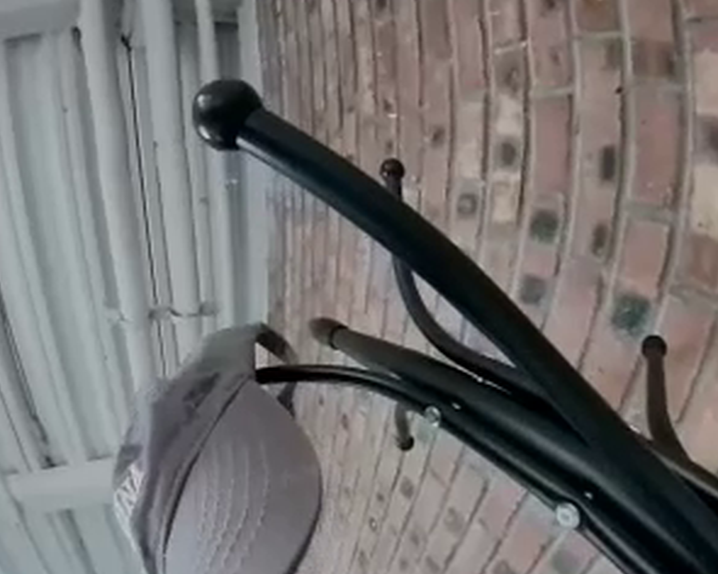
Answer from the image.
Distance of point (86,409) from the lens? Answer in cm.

126.5 cm

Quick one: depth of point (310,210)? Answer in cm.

98.7 cm

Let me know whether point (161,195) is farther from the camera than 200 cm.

No

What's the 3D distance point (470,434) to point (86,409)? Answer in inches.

66.4 in

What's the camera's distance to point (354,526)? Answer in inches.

32.3 in

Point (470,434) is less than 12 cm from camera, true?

No

